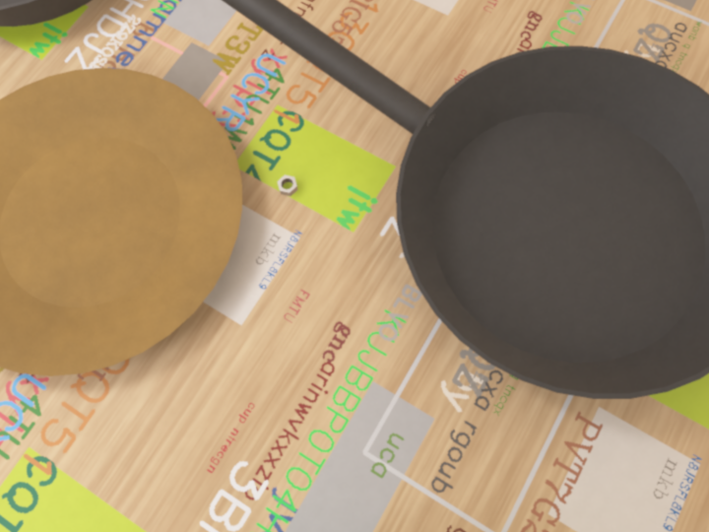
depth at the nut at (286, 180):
17 inches
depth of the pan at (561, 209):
17 inches
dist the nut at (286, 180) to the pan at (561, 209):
8 inches
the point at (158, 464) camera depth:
15 inches
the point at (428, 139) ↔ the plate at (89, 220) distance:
10 inches
